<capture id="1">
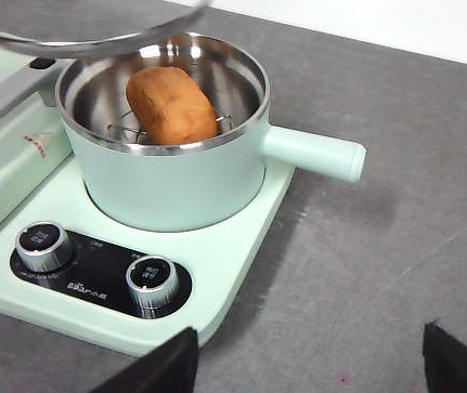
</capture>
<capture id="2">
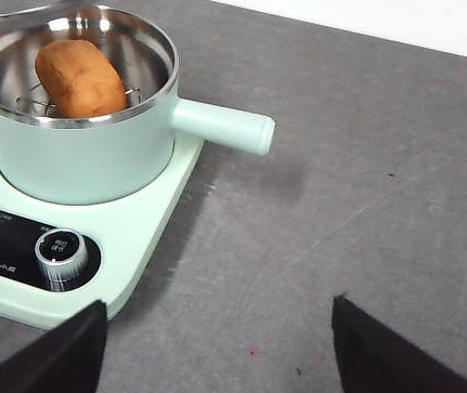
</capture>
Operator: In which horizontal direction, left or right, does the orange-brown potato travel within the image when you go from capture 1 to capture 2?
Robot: Left.
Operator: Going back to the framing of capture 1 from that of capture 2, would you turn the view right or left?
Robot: Left.
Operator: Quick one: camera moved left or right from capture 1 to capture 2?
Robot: Right.
